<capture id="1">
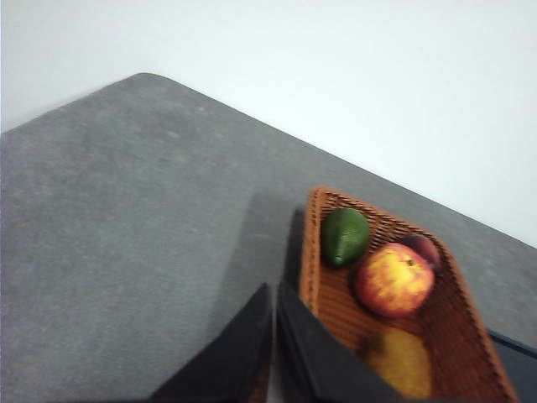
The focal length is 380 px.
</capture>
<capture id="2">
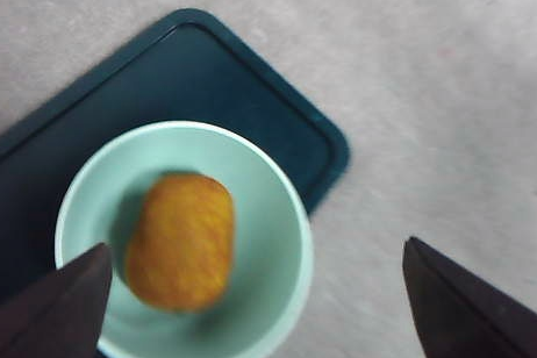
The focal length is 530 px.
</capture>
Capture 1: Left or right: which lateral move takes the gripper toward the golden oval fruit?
right
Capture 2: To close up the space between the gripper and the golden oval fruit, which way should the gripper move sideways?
left
